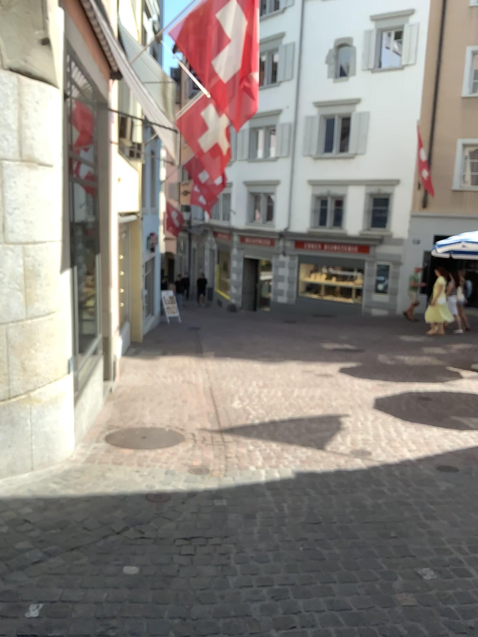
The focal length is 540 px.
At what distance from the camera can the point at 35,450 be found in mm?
3742

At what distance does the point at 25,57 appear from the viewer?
328cm

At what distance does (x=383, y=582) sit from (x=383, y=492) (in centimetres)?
113

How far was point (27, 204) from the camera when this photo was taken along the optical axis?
138 inches

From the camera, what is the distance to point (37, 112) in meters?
3.44

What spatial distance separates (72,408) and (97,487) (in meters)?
0.86

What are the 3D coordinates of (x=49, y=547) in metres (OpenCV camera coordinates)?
(-0.99, 1.21, 2.81)

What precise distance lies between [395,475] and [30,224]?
316 cm

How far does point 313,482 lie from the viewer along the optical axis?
3.85 m

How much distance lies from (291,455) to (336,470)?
1.46ft

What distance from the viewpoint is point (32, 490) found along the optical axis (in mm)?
3441

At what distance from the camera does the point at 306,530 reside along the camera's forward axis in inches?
122

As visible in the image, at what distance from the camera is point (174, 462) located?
4152 mm

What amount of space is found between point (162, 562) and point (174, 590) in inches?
9.7

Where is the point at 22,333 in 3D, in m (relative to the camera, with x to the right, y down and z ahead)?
(-1.43, 0.11, 3.54)

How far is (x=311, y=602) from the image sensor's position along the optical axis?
242 cm

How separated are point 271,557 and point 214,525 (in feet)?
1.56

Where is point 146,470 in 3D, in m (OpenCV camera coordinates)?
(-0.69, 1.14, 3.98)
